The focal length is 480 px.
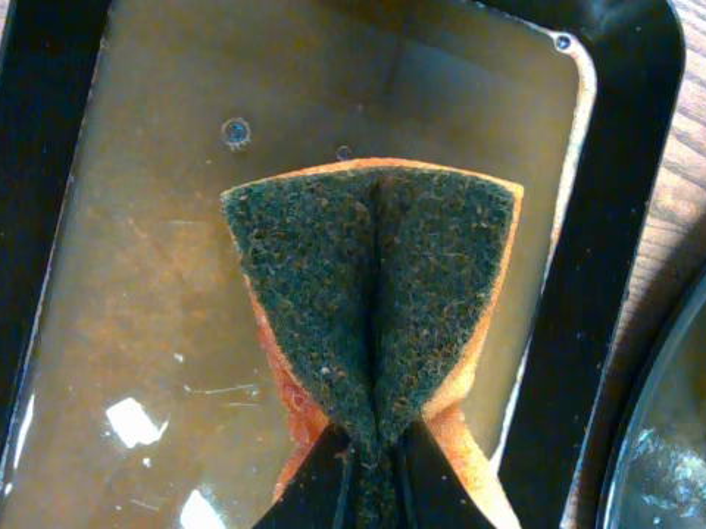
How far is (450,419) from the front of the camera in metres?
0.089

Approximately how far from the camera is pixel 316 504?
0.061m

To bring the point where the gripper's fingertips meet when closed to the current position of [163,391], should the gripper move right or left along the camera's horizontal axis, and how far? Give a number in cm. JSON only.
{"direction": "left", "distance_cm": 6.7}

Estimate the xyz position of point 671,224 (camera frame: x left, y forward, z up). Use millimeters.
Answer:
(-140, 203, 18)

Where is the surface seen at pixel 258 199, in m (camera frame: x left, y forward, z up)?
(0.018, 0.091, 0.012)

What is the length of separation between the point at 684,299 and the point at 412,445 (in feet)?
0.564

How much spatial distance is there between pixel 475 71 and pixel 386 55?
34mm

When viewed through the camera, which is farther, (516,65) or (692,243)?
(692,243)

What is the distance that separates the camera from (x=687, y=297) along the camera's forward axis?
18.9 centimetres

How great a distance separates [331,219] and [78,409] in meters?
0.122

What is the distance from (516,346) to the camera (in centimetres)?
18.8

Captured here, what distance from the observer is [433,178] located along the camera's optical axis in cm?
9.2

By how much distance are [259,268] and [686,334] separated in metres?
0.201

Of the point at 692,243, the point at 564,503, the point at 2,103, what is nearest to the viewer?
the point at 2,103

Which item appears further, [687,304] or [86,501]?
[687,304]

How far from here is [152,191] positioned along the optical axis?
0.157m

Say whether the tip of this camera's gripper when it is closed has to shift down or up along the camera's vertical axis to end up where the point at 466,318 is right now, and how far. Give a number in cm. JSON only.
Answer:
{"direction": "up", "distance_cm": 2.4}

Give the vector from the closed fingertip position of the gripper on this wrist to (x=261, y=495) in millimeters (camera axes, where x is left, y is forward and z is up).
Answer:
(37, 79, -50)

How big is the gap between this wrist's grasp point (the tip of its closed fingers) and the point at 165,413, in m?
0.098

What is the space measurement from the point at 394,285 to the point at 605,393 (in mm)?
162

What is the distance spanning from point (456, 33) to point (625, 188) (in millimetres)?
81

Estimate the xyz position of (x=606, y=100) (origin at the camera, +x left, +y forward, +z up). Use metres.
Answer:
(-0.096, 0.175, 0.062)

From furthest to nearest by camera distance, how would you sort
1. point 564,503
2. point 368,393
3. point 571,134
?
point 571,134 > point 564,503 > point 368,393

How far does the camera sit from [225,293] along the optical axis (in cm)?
16.5

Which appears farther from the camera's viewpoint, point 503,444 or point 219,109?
point 503,444

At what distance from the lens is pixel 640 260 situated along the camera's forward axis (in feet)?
0.660

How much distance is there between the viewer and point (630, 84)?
165 millimetres
